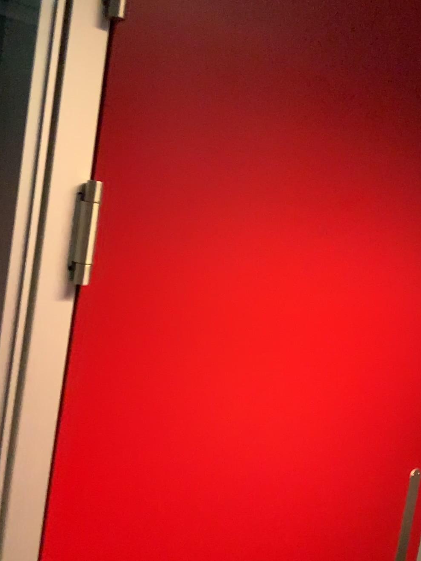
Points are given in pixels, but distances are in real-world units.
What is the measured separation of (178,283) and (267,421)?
0.31 metres

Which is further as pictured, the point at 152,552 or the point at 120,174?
the point at 152,552

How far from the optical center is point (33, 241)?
2.52 ft

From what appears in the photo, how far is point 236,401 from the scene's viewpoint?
3.38ft

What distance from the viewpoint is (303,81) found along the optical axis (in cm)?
100

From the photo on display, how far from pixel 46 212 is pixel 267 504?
63cm

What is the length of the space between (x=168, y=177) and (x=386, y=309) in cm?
57

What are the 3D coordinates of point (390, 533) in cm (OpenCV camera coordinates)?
(37, 52, 141)

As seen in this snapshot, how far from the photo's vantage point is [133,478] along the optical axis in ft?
3.04

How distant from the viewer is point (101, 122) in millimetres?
798

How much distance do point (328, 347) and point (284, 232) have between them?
24 centimetres

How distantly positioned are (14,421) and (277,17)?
0.63 meters

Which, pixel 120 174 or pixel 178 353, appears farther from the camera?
pixel 178 353

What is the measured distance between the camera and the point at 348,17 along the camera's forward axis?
1035mm

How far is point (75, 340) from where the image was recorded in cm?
83

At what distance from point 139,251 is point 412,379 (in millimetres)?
735

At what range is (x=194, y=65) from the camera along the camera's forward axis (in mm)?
865

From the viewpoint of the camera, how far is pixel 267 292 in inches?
40.8

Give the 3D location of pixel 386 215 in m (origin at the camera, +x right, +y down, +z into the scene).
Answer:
(0.31, -0.11, 1.20)

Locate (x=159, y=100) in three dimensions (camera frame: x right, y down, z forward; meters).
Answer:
(-0.06, -0.22, 0.84)
